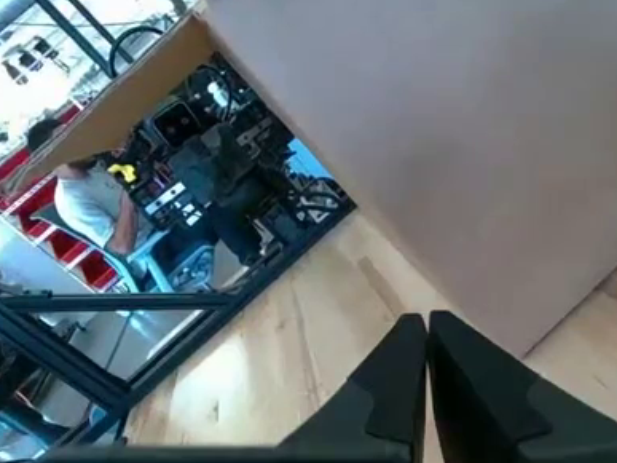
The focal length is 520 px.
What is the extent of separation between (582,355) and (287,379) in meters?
0.31

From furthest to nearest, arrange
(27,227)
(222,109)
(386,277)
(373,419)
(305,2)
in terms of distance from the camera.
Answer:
(27,227), (222,109), (386,277), (305,2), (373,419)

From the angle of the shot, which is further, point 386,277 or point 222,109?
point 222,109

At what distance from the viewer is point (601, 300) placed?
1.004 feet

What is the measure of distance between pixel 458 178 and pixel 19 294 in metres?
0.68

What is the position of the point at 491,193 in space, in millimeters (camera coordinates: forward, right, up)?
(283, 103, 21)

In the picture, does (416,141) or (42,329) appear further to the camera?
(42,329)

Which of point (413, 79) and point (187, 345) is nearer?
point (413, 79)

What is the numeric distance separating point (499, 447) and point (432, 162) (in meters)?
0.23

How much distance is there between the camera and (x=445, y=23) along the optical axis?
0.25 m

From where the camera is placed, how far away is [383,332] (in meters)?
0.46

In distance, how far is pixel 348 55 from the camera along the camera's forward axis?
0.25 meters

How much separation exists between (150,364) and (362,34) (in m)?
0.73

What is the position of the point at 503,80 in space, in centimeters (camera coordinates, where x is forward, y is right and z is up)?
(26.3, 10.2, 7.9)

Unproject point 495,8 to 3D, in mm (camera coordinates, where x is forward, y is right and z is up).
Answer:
(250, 93, 111)

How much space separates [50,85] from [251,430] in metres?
4.47

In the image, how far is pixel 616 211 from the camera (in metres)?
0.30

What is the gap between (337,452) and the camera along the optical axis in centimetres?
3.4

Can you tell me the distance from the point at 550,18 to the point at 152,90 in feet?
0.72

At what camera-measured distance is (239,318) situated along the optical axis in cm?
77.0

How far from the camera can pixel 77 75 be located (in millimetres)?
4367

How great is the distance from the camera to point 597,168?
28.9 cm

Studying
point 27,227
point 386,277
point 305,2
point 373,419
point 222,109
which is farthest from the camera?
point 27,227
